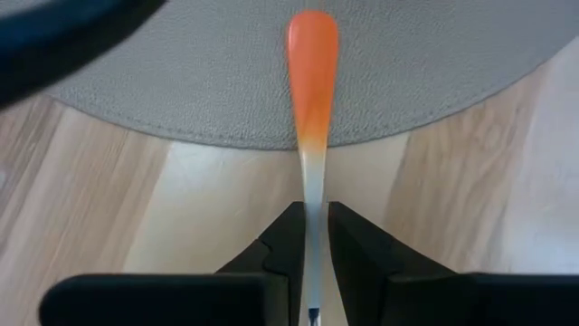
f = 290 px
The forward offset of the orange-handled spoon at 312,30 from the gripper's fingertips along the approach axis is 0.033 m.
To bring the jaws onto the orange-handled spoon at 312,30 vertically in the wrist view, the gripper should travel 0.067 m up.
